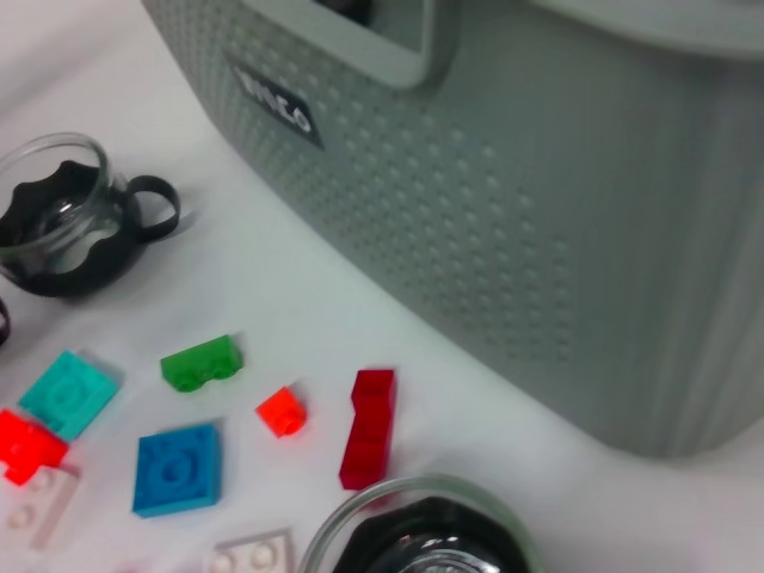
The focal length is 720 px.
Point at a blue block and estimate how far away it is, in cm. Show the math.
Position in the image: (177, 469)
Endpoints: (137, 476), (221, 462)
Apparent size = √((221 − 137)² + (476 − 462)²) = 85 px
Physical size ≈ 3.4 cm
Depth = focal length × physical size / apparent size = 720 × 3.4 / 85 = 28.8 cm
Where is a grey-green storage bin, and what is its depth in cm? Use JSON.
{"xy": [537, 203], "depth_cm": 17.4}
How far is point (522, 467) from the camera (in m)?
0.271
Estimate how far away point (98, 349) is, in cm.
34.9
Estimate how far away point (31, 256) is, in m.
0.346
